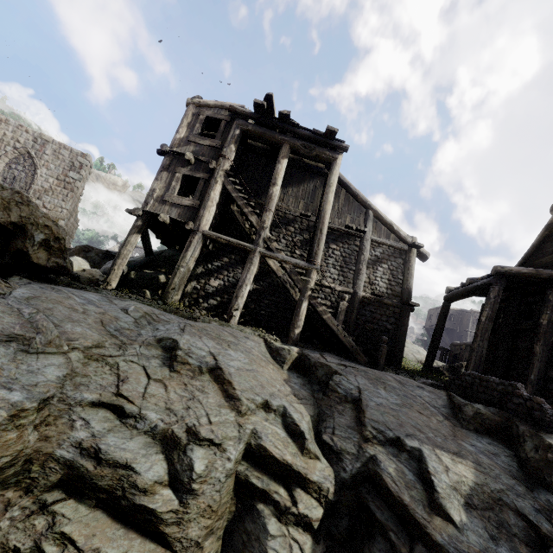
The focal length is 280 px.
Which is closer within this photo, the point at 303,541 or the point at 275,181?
the point at 303,541

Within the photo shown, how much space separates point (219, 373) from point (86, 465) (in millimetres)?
2624

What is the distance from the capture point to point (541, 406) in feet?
20.6

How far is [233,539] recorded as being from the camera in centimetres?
504

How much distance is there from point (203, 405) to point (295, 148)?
34.1 ft

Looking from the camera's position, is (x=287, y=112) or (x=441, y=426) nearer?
(x=441, y=426)

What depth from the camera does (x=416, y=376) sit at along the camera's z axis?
1154cm

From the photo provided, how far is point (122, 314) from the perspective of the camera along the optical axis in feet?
20.7

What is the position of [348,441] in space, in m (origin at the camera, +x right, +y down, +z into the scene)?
(1.63, 3.74, 6.25)

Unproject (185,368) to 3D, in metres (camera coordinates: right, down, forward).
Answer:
(-1.94, 1.96, 5.88)

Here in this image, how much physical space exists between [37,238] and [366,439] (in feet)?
28.4

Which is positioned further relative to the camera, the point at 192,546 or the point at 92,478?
the point at 192,546

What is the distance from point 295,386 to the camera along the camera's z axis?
24.7 ft

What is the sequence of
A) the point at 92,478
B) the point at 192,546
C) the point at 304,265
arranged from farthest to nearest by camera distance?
the point at 304,265 > the point at 192,546 > the point at 92,478

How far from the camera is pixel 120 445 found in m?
4.36

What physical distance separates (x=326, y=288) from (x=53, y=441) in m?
10.6

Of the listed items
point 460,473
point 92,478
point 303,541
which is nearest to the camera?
point 92,478

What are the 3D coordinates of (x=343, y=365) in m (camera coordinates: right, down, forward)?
(2.08, 2.75, 8.59)

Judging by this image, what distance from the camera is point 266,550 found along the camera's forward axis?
4797 millimetres

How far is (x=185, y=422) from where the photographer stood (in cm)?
499

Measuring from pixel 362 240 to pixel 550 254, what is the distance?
25.3 feet

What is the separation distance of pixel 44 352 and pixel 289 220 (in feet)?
35.1

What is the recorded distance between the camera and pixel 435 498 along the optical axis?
5059 millimetres
